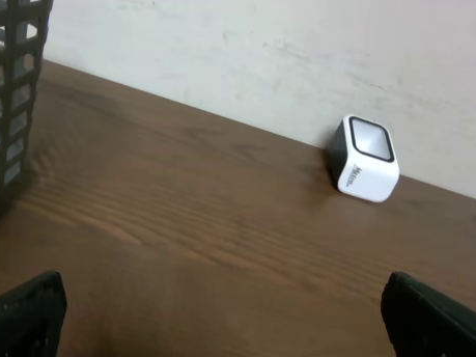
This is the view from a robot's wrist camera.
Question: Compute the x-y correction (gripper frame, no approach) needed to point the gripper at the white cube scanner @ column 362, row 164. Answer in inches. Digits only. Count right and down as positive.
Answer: 7.8, 5.2

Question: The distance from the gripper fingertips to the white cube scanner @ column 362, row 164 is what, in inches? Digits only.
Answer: 17.2

